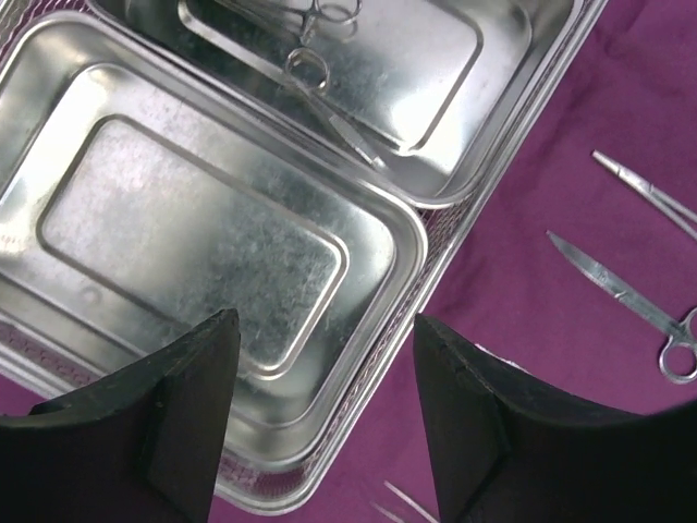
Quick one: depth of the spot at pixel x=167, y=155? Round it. 0.28 meters
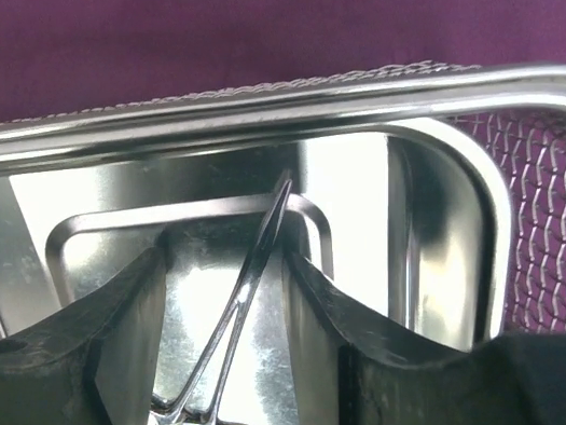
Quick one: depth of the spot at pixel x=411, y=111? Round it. 0.08 meters
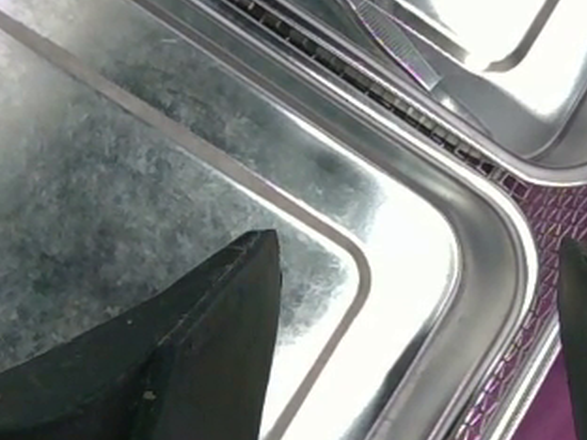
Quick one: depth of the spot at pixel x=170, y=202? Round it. 0.26 meters
